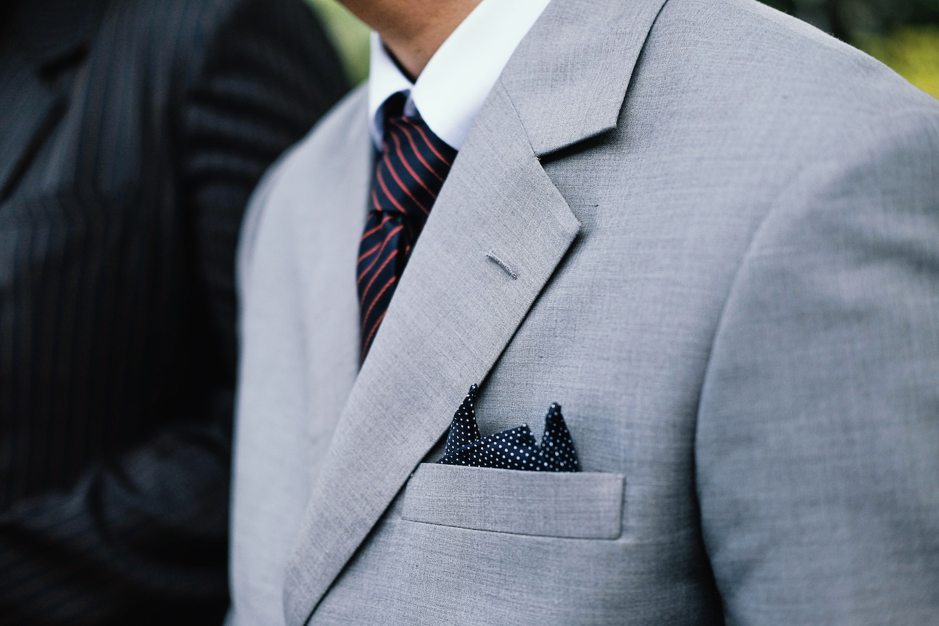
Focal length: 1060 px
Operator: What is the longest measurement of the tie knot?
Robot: 6 centimeters
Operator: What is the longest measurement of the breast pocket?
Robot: 9 centimeters
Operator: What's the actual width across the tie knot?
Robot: 4 centimeters
